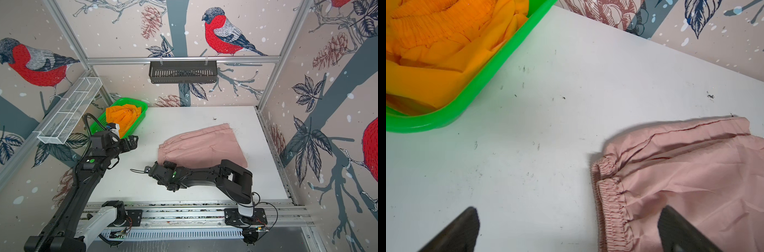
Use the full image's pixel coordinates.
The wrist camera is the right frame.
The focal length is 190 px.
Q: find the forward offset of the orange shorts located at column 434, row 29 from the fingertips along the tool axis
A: approx. 26 centimetres
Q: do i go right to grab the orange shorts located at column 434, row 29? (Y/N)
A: N
